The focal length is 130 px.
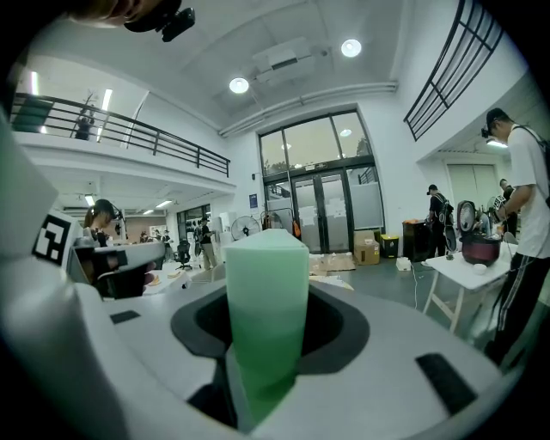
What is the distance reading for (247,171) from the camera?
13.276 ft

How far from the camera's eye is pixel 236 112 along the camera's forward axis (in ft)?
13.127

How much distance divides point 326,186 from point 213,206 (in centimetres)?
401.7

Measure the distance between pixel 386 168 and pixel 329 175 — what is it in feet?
4.895

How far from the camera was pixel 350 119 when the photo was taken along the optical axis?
301.7 cm

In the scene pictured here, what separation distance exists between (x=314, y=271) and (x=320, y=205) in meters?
1.780

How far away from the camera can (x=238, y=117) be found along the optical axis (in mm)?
3992

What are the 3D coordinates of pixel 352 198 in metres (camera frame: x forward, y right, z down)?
(3.144, 2.083, -0.488)

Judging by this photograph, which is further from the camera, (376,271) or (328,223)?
(328,223)

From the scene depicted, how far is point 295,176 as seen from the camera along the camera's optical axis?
368.0 cm

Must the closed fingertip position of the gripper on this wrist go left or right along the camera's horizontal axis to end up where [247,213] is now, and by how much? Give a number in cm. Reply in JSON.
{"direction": "left", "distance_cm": 85.1}

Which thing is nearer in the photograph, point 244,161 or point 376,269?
point 376,269

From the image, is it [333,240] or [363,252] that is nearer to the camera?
[363,252]

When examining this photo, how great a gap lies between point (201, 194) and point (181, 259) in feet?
8.013

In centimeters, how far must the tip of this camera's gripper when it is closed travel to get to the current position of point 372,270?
287.6

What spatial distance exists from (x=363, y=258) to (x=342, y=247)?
899 mm

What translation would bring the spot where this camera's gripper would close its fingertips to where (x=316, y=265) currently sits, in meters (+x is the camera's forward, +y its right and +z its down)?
(2.692, 0.967, 1.051)

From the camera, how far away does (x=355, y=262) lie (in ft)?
8.344

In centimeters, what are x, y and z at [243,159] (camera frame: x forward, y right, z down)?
(410.3, -105.7, -195.7)

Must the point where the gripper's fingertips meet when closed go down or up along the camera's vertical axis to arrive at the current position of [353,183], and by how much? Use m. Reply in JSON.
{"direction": "up", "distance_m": 0.963}

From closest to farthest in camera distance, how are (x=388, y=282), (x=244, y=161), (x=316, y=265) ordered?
1. (x=388, y=282)
2. (x=316, y=265)
3. (x=244, y=161)

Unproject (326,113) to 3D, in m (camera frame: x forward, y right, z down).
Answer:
(3.183, 1.599, -3.202)

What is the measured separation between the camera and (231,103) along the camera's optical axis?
3.533 m

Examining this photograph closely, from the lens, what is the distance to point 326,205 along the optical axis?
3401 millimetres

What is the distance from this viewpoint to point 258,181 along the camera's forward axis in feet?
12.791

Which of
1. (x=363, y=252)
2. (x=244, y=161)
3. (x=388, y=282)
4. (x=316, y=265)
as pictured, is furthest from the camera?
(x=244, y=161)

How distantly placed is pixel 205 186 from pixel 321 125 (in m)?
3.892
